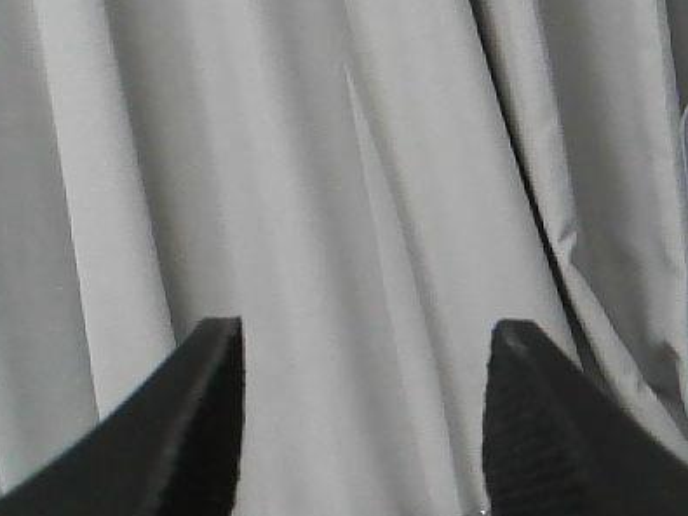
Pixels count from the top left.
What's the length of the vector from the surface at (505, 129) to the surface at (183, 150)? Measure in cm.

Roughly 29.3 cm

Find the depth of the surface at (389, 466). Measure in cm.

Roughly 86.2 cm

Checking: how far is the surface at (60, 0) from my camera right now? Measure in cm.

Roughly 74.6 cm

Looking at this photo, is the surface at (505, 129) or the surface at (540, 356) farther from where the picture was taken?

The surface at (505, 129)

